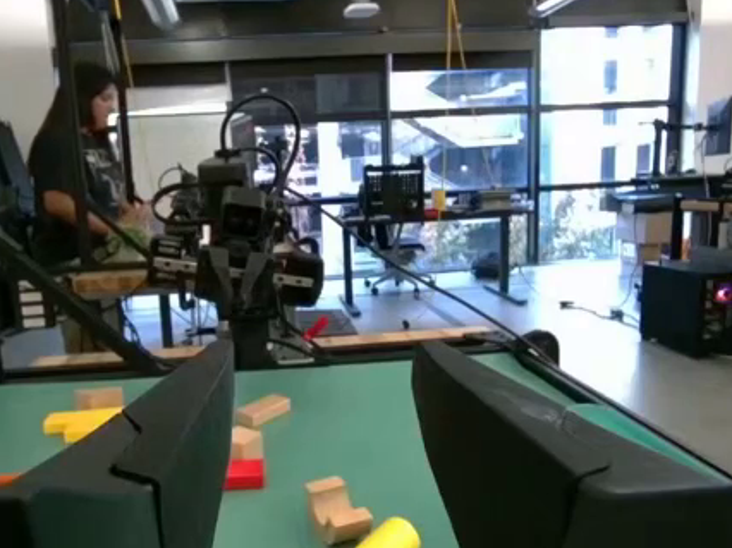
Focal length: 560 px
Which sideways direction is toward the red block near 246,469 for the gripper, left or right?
left
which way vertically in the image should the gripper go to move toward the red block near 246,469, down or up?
down
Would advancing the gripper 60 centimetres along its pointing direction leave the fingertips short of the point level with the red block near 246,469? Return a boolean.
false
